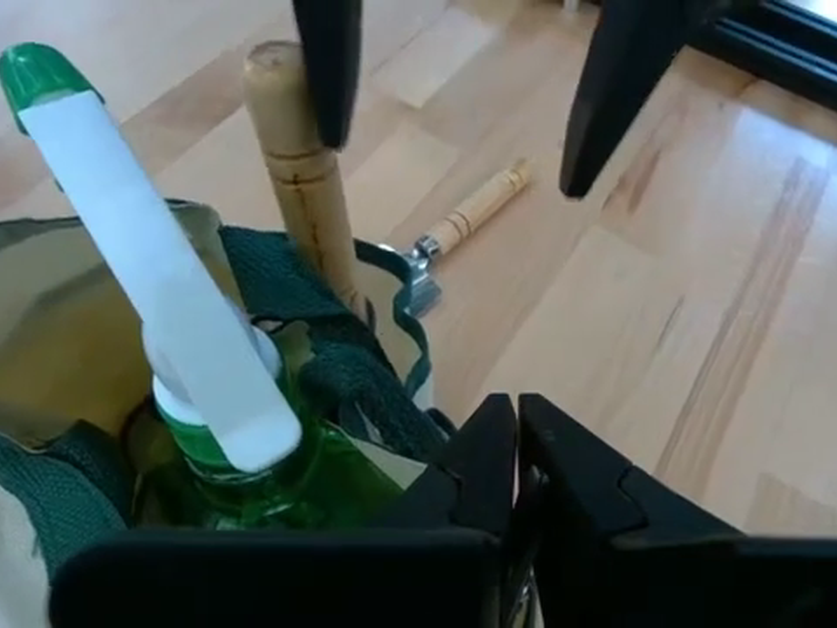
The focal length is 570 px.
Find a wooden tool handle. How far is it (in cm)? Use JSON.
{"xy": [295, 166], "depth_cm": 12.1}
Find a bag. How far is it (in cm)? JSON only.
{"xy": [288, 271], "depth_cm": 14.0}
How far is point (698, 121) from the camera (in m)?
0.402
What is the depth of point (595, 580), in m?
0.061
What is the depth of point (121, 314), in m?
0.153
